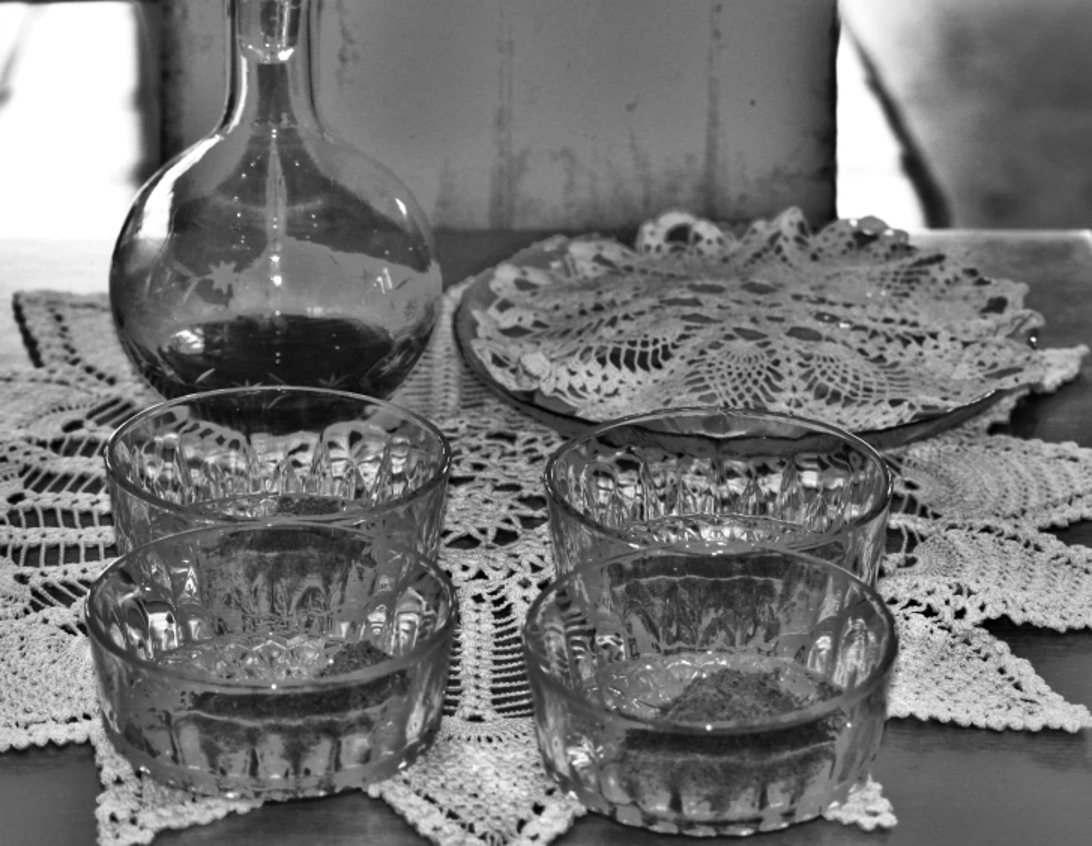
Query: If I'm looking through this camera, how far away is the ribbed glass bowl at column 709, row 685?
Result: about 0.841 meters
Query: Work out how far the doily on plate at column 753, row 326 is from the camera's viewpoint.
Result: about 1.198 meters
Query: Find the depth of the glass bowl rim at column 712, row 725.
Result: about 0.762 meters
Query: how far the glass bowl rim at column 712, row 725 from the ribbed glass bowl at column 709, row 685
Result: about 0.079 meters
